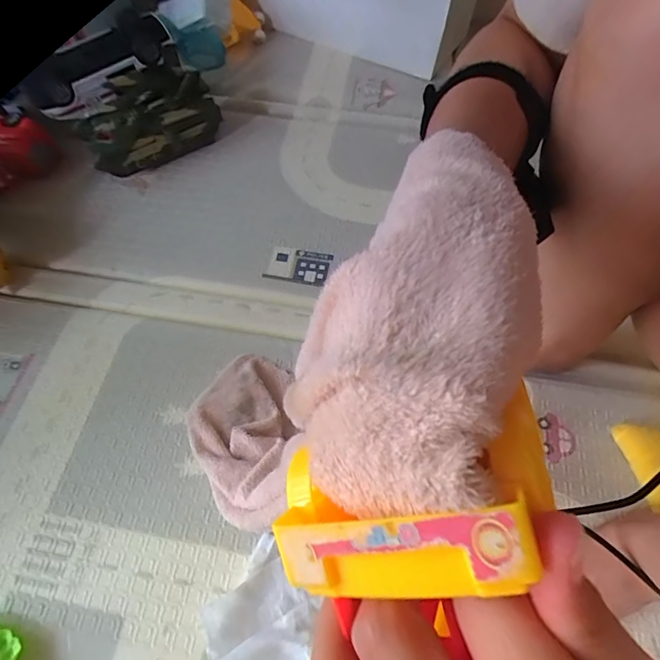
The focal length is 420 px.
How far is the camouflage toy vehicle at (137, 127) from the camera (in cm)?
60.5
